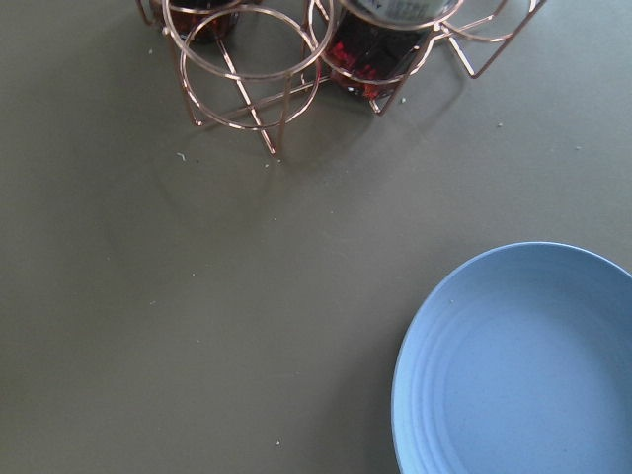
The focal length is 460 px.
- How far does the point at [244, 143] lie from the point of view of this shot?
A) 30.1 centimetres
B) 17.1 centimetres
- A)
- distance camera the point at [593, 427]
A) 45.4 centimetres
B) 29.7 centimetres
- B)
- What's the z-distance of the point at [120, 88] from the camera?
A) 29.5 centimetres
B) 20.1 centimetres
- A)
